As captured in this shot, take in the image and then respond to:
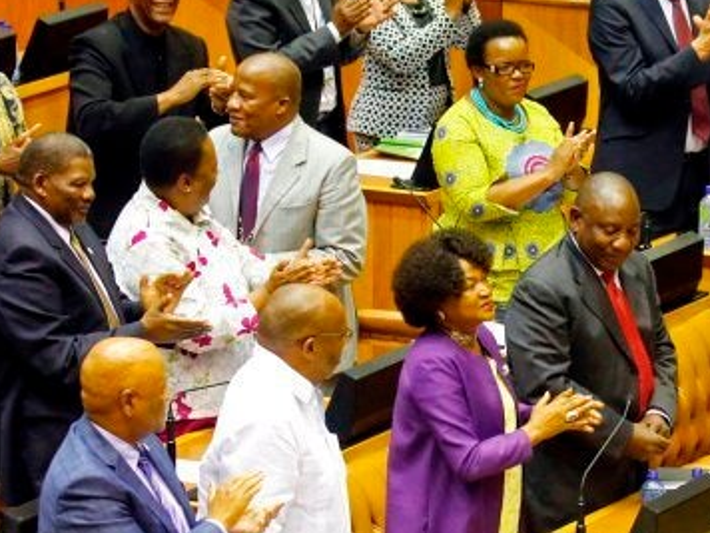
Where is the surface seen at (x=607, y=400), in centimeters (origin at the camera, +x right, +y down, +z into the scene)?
(55, 29, 1140)

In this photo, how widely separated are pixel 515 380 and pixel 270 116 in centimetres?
144

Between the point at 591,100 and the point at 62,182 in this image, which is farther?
the point at 591,100

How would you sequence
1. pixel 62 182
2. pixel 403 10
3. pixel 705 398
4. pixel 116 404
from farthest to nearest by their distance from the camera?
pixel 403 10
pixel 705 398
pixel 62 182
pixel 116 404

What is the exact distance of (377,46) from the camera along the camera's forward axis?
15611 mm

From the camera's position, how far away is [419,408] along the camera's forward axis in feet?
34.6

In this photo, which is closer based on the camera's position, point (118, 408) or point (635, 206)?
point (118, 408)

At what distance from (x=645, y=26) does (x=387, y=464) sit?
3.73 metres

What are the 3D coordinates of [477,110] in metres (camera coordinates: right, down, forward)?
(0.31, -0.39, 13.14)

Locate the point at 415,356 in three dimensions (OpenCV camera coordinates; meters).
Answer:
(0.12, 0.18, 10.57)

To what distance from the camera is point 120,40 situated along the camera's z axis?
14220 millimetres

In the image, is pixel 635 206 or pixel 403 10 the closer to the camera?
pixel 635 206

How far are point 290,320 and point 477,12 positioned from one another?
20.8 ft

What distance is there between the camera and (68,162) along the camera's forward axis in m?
11.2

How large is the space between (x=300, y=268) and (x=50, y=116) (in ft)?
16.2

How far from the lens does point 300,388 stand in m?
9.73

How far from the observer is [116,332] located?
11.2m

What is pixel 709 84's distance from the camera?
14686 mm

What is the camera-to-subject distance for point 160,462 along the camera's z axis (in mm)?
9407

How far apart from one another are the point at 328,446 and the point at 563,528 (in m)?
1.46

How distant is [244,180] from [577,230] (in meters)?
1.46

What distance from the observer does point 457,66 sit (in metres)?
17.6

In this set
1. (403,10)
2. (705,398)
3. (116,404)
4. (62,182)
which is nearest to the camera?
(116,404)
